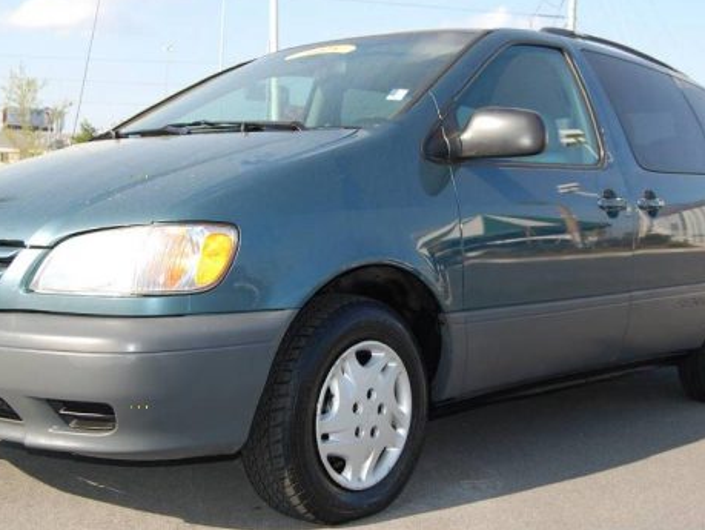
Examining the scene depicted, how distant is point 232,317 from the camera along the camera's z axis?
2.73 m

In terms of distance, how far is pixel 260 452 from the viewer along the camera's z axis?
115 inches

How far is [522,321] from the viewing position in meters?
3.70

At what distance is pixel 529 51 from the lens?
4097 millimetres

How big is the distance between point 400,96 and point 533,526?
1.58m

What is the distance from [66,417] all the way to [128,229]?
56cm

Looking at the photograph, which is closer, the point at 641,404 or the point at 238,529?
the point at 238,529

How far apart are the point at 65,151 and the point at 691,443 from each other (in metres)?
3.01

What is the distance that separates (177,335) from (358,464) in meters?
0.85

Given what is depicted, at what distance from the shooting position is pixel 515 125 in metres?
3.39

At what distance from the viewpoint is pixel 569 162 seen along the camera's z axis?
4.05 m

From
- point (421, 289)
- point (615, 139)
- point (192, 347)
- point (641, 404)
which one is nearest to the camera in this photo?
point (192, 347)

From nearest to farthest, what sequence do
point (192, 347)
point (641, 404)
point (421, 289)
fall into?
1. point (192, 347)
2. point (421, 289)
3. point (641, 404)

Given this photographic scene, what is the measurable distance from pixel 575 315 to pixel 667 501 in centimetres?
81

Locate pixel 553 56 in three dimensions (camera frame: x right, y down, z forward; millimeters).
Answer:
(889, -925, 4259)

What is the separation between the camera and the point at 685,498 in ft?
11.6

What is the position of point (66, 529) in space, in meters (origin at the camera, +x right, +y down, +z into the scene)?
(-0.90, 0.83, 3.00)

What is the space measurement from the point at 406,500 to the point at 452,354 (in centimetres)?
53

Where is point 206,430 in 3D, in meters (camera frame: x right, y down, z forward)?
(-0.41, 0.47, 2.72)

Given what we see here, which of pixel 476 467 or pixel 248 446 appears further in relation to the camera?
pixel 476 467

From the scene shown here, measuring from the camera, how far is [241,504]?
3.28 meters

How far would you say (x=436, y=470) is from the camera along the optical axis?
3766mm

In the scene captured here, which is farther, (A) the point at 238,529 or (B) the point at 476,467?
(B) the point at 476,467
